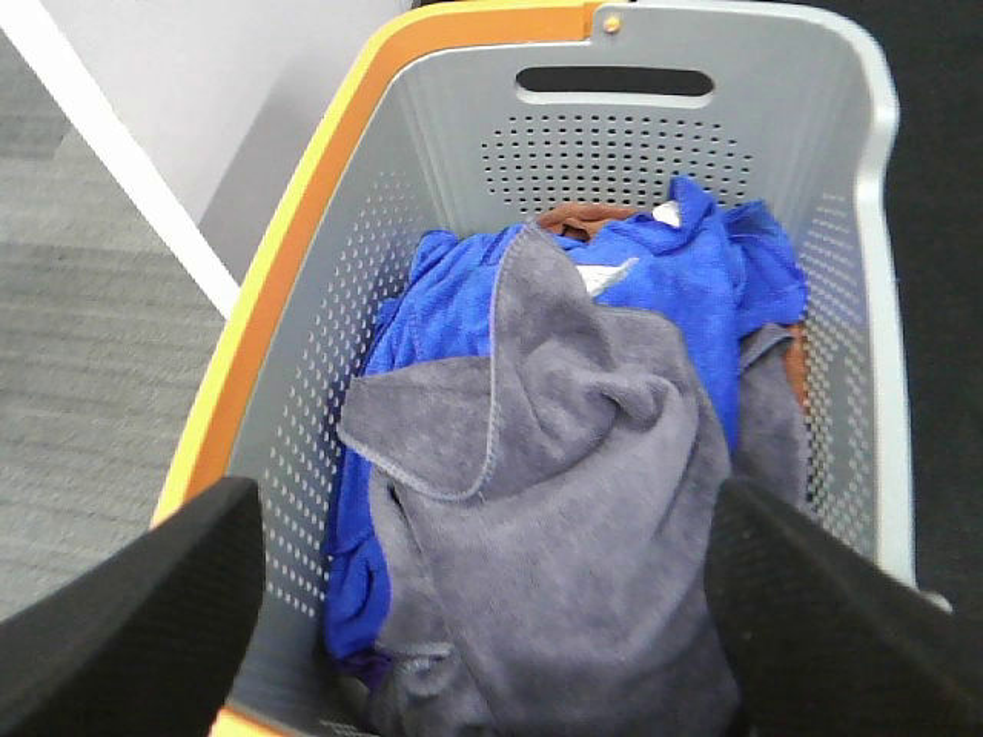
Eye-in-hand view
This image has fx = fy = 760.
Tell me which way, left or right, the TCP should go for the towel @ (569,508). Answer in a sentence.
The answer is right.
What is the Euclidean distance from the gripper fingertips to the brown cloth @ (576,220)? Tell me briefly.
About 16.4 inches.
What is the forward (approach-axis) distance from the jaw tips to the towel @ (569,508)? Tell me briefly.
Roughly 7.3 inches.
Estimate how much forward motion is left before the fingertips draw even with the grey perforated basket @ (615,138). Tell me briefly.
15.2 inches along the approach axis.
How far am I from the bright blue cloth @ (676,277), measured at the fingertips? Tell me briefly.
14.2 inches.
